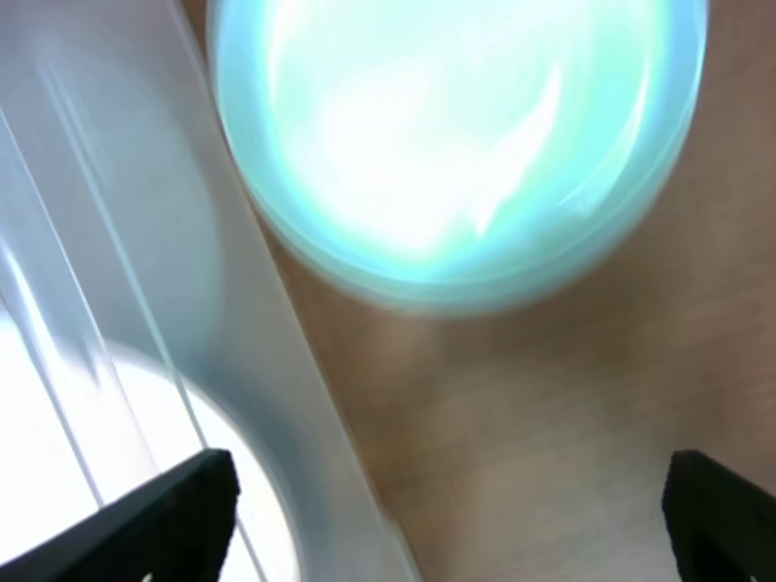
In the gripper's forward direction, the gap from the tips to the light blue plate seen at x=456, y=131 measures 15.2 centimeters.
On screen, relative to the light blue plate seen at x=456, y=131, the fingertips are lower.
